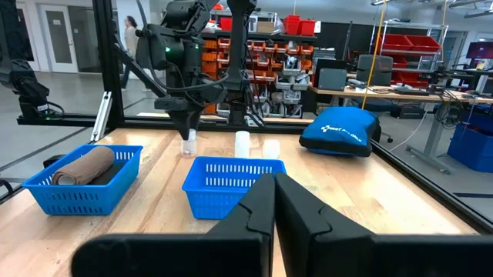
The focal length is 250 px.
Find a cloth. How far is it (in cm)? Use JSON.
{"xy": [337, 135], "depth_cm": 57.9}
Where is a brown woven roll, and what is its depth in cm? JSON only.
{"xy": [78, 173], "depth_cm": 34.0}
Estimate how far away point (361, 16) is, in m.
3.609
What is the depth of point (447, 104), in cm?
244.9
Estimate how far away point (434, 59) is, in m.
3.512
